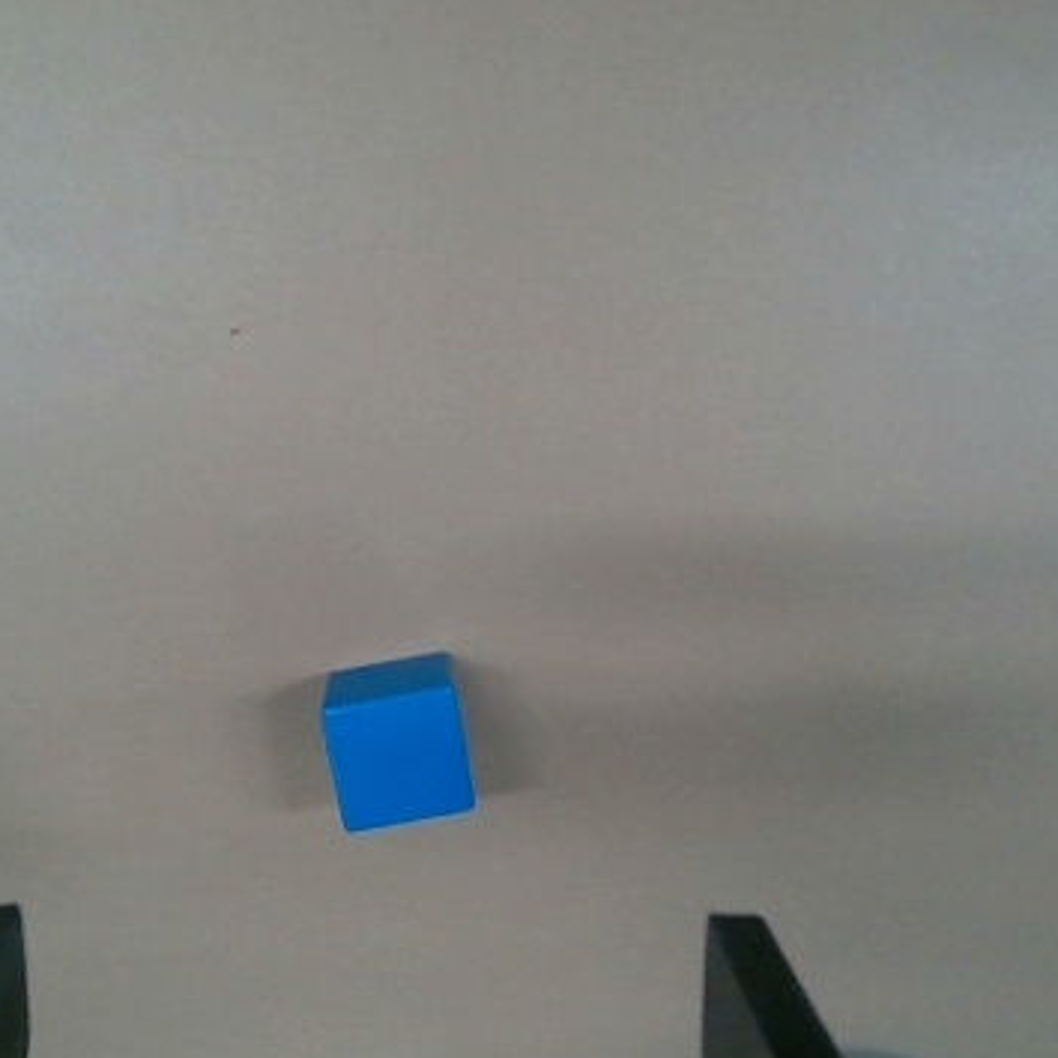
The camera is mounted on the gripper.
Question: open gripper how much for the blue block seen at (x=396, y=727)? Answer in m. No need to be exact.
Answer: 0.05

